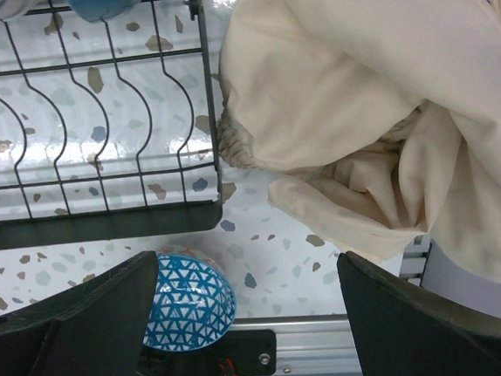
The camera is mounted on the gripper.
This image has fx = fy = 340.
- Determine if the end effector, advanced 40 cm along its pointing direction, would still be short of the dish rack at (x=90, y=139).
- no
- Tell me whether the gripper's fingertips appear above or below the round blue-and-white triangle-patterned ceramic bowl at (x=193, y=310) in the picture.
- above
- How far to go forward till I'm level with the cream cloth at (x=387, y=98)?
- 12 cm
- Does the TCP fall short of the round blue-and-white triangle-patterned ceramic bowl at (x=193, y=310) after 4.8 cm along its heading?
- yes
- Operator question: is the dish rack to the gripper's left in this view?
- yes
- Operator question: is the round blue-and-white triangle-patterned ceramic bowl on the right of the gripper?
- no
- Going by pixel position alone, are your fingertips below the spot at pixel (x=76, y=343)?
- no
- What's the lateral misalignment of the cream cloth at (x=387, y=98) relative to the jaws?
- right 9 cm
